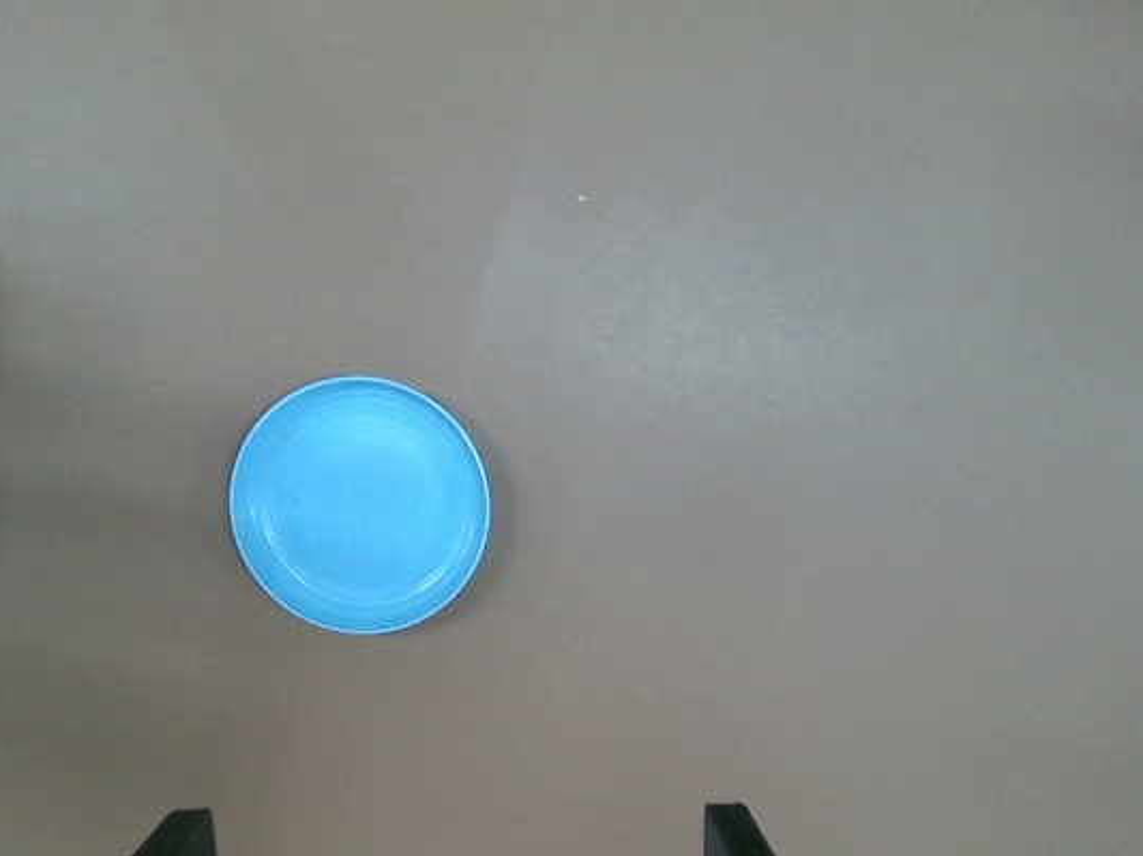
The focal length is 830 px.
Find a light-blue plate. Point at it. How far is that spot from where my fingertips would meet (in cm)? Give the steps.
Where the fingertips would meet: pixel (460, 820), depth ≈ 16.4 cm
Light-blue plate: pixel (361, 494), depth ≈ 64.3 cm
Forward = object depth - fingertip depth = 64.3 - 16.4 = 47.9 cm
Right of the fingertips ≈ -10.8 cm
Down from the fingertips ≈ -7.8 cm
Distance = sqrt(forward^2 + right^2 + down^2) = sqrt(47.9^2 + (-10.8)^2 + (-7.8)^2) = 49.7 cm
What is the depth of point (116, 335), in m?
0.63
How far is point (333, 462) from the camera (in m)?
0.64
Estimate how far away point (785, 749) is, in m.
0.69
